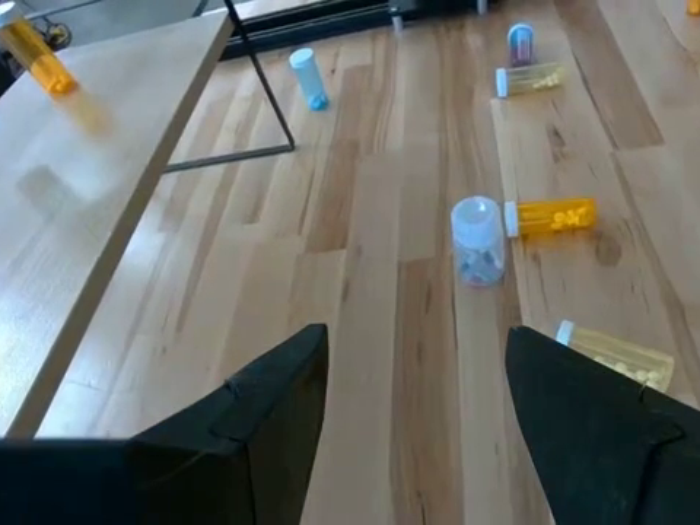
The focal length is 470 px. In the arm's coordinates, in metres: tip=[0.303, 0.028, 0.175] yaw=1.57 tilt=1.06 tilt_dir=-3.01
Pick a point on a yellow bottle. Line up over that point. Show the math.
Yellow bottle: at (19, 45)
Where the gripper would land: (491, 523)
Error right in the image ≈ -0.267 m
Error up in the image ≈ 0.271 m
Image right, in the arm's axes = (cos(yaw), sin(yaw)) = (cos(1.57), sin(1.57)) = (0.001, 1.000)
Image up, in the arm's axes = (-sin(yaw), cos(yaw)) = (-1.000, 0.001)
Move = error right · image right + error up · image up = -0.267 · (0.001, 1.000) + 0.271 · (-1.000, 0.001) = (-0.271, -0.267) m
Target = tip + move = (0.303, 0.028) + (-0.271, -0.267) = (0.032, -0.239) m
Length of the move = √((-0.271)² + (-0.267)²) = 0.380 m
Already lined up (within 0.02 m)? 0.380 ≥ 0.02, so no
